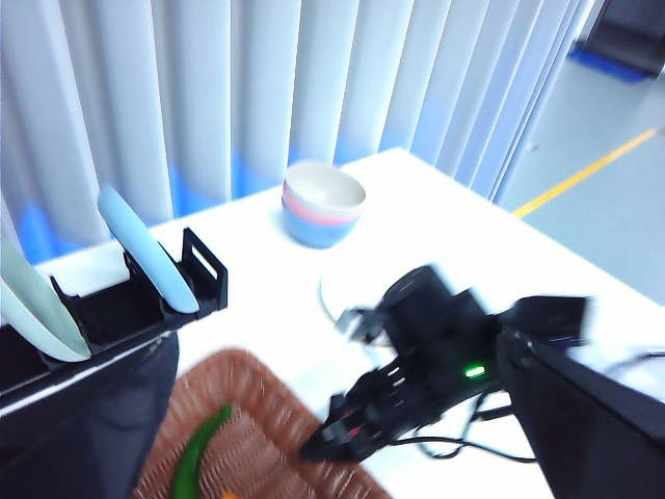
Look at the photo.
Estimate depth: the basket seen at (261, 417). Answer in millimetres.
550
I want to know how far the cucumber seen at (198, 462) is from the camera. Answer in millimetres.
84
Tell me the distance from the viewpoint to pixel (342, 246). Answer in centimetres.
91.2
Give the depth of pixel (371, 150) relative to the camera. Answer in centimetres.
121.1
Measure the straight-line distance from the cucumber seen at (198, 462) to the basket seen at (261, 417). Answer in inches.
19.5
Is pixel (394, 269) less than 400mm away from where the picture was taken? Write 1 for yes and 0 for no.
0
